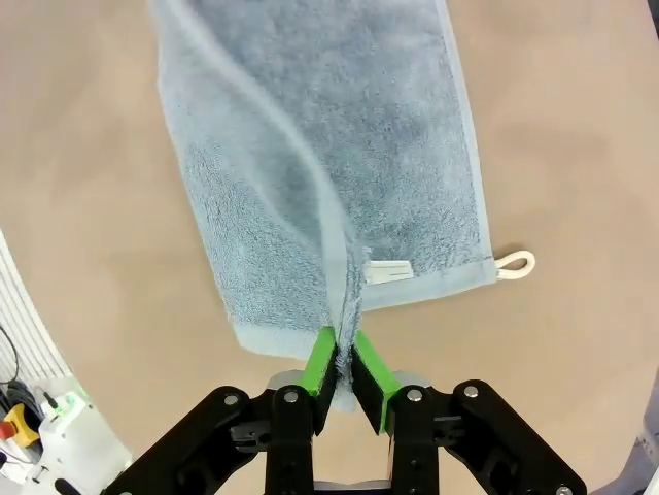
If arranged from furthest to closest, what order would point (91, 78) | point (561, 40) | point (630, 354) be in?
point (630, 354) > point (91, 78) > point (561, 40)

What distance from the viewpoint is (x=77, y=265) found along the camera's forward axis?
0.874ft

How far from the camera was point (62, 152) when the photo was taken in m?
0.232

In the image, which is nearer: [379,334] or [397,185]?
[397,185]

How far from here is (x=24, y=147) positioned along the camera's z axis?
0.764 feet

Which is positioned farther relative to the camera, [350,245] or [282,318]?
[282,318]

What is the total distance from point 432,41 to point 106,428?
657 millimetres

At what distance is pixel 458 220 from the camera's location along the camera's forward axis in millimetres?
229

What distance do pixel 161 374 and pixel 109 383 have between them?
7.3cm

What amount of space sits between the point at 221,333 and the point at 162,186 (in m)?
0.119

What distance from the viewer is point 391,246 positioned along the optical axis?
9.40 inches

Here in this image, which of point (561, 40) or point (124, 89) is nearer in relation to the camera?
point (561, 40)

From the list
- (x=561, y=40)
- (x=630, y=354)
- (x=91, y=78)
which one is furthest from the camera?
(x=630, y=354)

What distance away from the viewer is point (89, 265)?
265 millimetres

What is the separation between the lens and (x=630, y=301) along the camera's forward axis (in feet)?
0.786

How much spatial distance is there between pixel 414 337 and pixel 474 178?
12.0cm

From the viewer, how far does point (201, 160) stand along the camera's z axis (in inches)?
9.06

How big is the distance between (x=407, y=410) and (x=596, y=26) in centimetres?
26.5

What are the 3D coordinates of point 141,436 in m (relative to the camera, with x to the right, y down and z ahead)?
(-0.205, 0.198, 0.336)

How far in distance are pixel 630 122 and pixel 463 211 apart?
149 millimetres

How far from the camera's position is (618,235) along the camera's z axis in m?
0.222

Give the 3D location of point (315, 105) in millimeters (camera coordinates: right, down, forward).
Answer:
(-9, -89, 212)

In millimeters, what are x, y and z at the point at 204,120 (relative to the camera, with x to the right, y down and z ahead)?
(-81, -86, 221)
